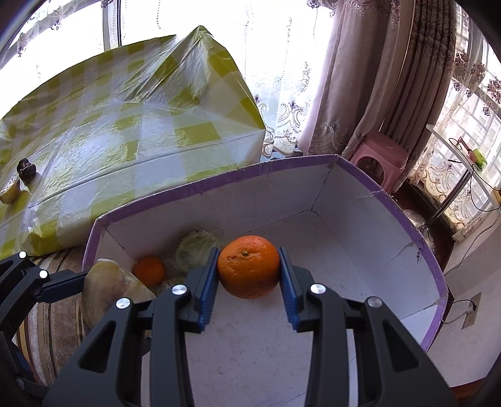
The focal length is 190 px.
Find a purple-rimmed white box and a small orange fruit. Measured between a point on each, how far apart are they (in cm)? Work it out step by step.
Purple-rimmed white box: pixel (338, 225), depth ≈ 27.4 cm
Small orange fruit: pixel (249, 262), depth ≈ 9.7 cm
Gap across the image ≈ 13.6 cm
Depth gap = 27.4 - 9.7 = 17.7 cm
Straight-line distance = sqrt(gap across the image^2 + depth gap^2) = sqrt(13.6^2 + 17.7^2) = 22.3 cm
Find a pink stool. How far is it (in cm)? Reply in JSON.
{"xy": [376, 146], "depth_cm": 80.9}
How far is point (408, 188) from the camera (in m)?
1.20
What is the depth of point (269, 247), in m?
0.11
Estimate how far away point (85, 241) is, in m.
0.15
